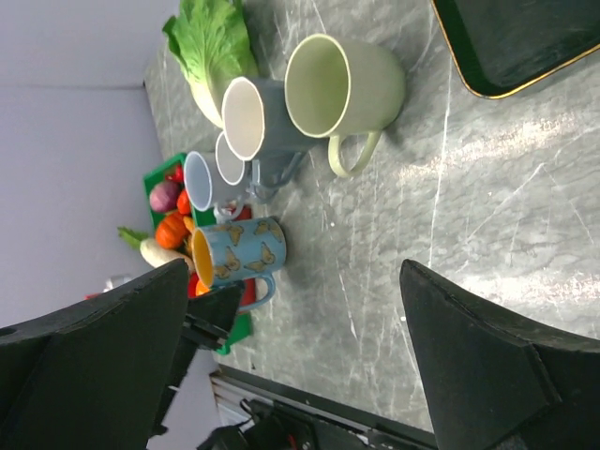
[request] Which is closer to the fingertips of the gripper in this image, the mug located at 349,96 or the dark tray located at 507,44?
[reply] the mug
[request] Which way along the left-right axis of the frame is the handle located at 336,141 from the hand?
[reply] right
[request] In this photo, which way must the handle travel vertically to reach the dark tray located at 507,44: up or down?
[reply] up
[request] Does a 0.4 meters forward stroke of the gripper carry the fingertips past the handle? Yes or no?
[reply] yes
